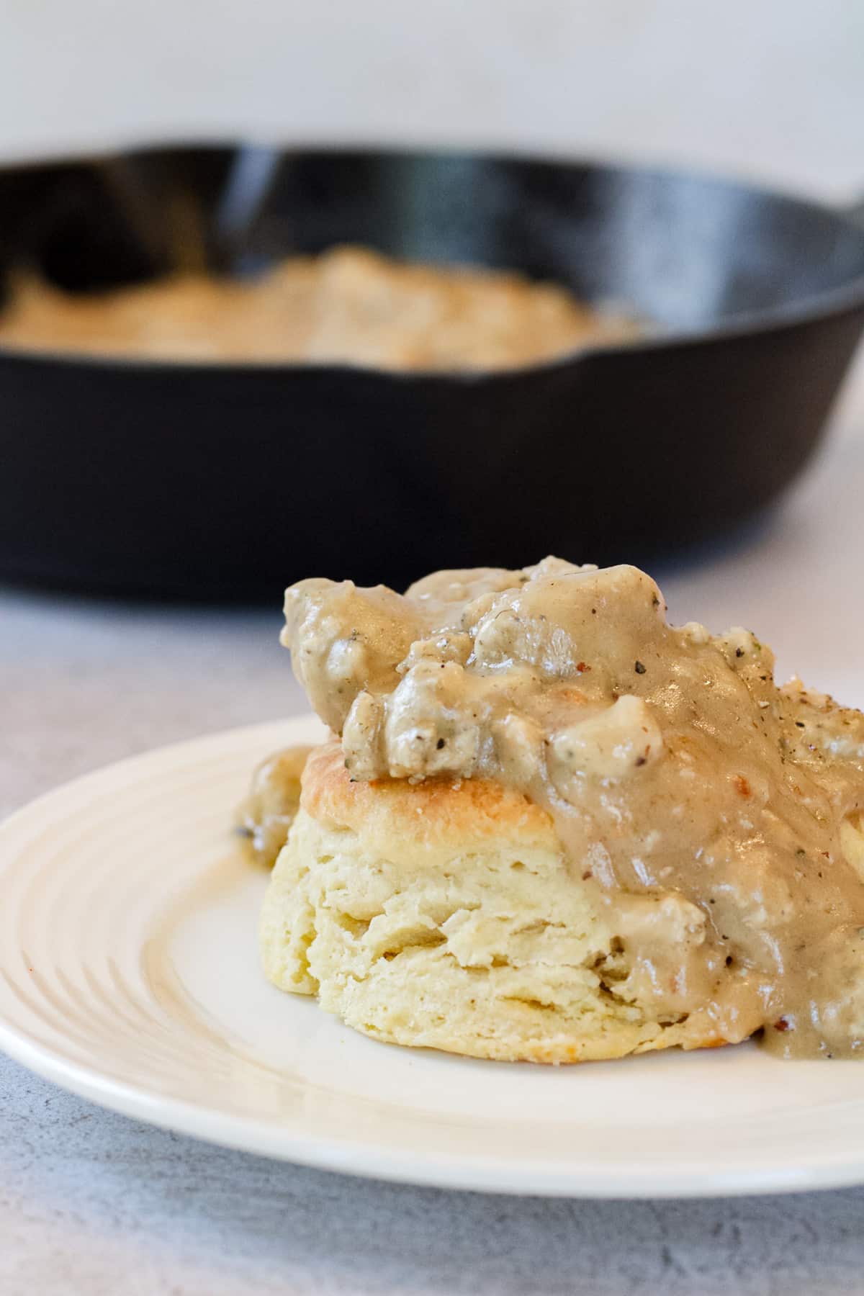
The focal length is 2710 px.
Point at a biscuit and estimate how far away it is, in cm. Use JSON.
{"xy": [455, 926], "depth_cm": 37.5}
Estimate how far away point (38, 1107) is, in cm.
37.7
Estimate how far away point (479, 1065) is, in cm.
36.7
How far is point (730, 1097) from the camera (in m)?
0.356
